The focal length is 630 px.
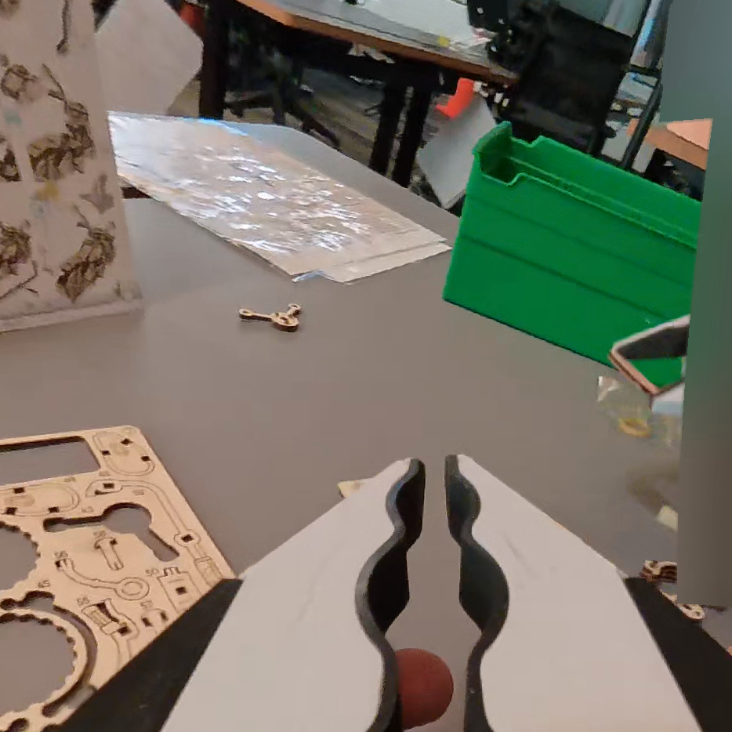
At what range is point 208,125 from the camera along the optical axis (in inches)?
28.63

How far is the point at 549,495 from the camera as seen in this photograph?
0.312 meters

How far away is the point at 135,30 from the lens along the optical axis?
101.79 inches

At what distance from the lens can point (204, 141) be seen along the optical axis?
0.668 meters

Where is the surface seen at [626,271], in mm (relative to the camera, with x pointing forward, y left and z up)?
(445, -186, 60)

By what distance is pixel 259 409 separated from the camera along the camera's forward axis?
31.6 centimetres

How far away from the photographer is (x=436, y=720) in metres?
0.183

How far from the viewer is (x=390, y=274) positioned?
0.519 m

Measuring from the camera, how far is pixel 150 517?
0.775ft

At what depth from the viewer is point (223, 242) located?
0.482 m
